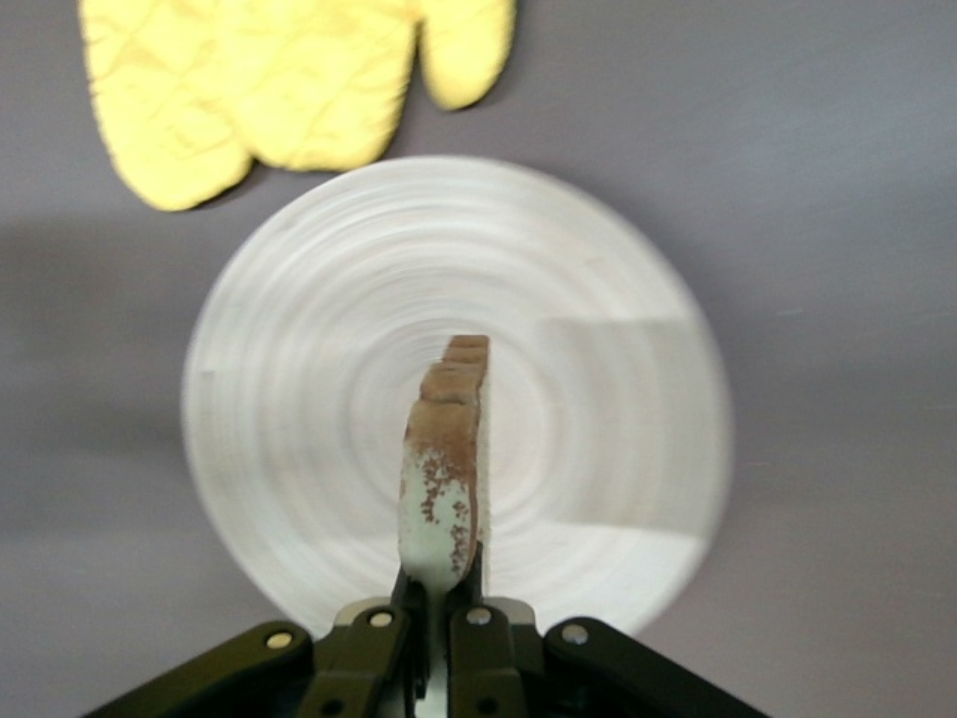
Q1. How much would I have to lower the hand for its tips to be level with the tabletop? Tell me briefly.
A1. The tips are 7 in up.

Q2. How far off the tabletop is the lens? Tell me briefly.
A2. The camera is at 13 in.

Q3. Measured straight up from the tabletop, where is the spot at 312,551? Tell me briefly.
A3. Its height is 1 in.

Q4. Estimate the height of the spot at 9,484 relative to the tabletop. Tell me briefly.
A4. It's 0 in up.

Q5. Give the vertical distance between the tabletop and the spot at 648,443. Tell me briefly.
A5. Its height is 1 in.

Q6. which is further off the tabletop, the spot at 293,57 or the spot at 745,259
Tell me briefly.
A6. The spot at 293,57 is higher.

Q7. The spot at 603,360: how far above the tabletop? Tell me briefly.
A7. It's 1 in up.

